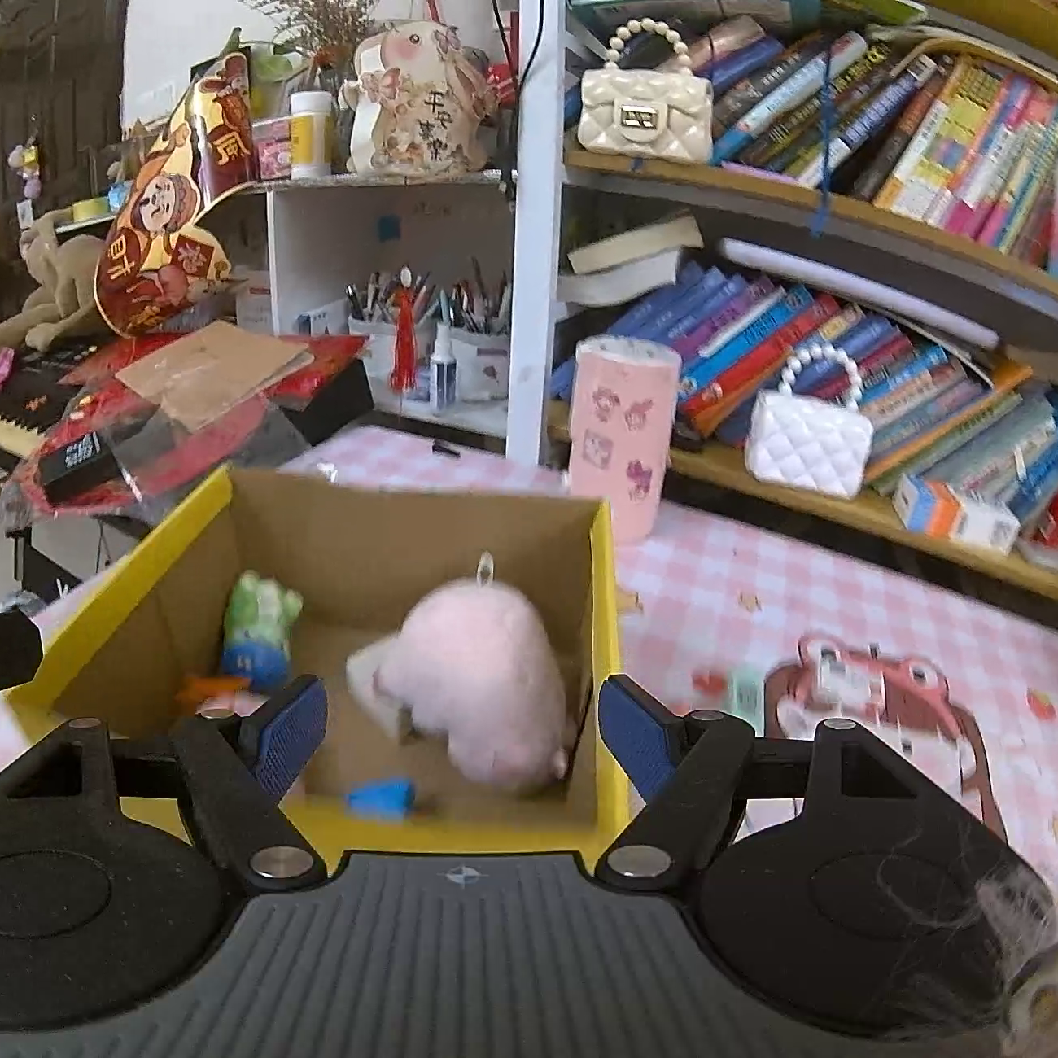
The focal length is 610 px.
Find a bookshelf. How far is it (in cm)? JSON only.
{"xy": [718, 465], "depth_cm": 57.2}
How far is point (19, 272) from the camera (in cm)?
157.9
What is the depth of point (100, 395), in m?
0.702
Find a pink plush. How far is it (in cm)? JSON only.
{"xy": [469, 662], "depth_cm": 27.6}
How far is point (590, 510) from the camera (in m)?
0.336
